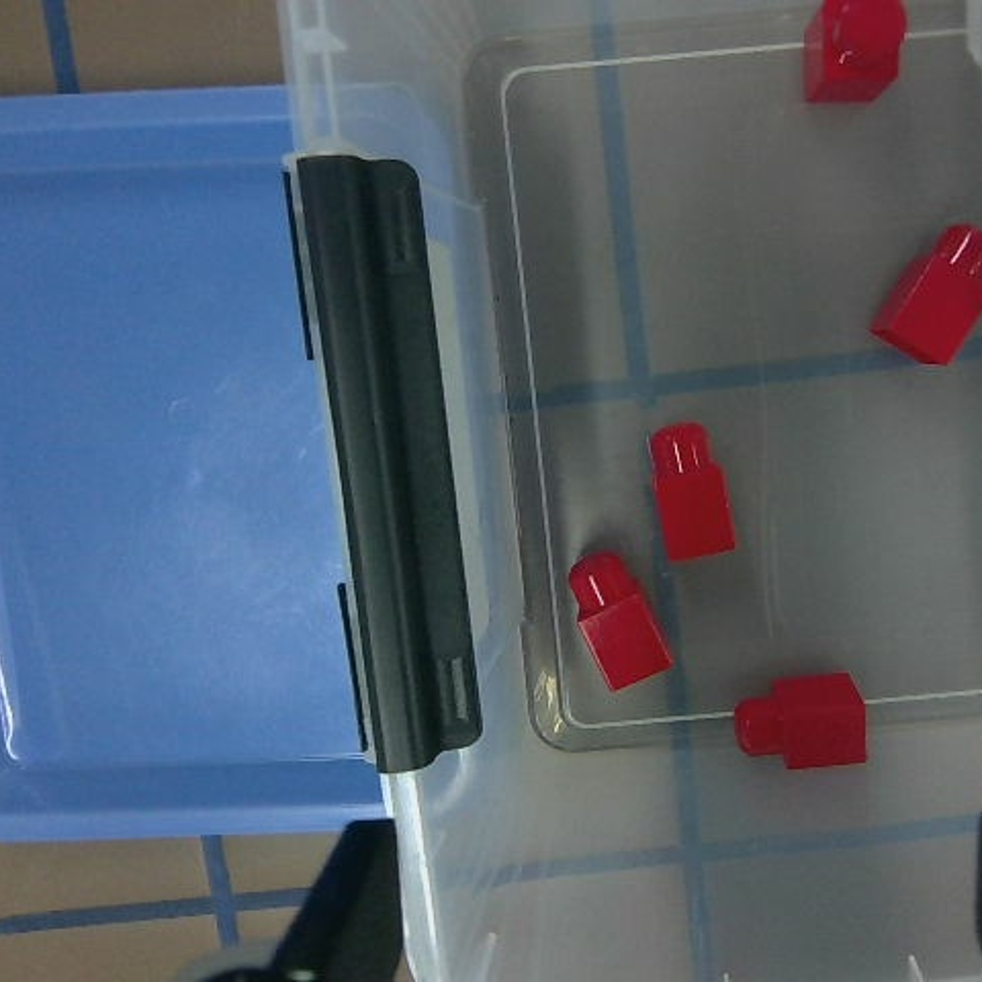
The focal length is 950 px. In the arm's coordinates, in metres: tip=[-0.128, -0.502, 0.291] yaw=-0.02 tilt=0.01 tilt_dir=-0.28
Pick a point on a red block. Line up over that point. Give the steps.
Red block: at (933, 307)
Going straight down, the gripper lands at: (631, 545)
Error right in the picture ≈ 0.128 m
Error up in the picture ≈ 0.105 m
Picture right, in the arm's axes = (cos(yaw), sin(yaw)) = (cos(-0.02), sin(-0.02)) = (1.000, -0.020)
Picture up, in the arm's axes = (-sin(yaw), cos(yaw)) = (0.020, 1.000)
Move = error right × picture right + error up × picture up = 0.128 × (1.000, -0.020) + 0.105 × (0.020, 1.000) = (0.130, 0.102) m
Goal = tip + move = (-0.128, -0.502) + (0.130, 0.102) = (0.002, -0.400) m
Distance to move = √(0.130² + 0.102²) = 0.165 m
Lined up before moving (within 0.02 m)? 0.165 ≥ 0.02, so no
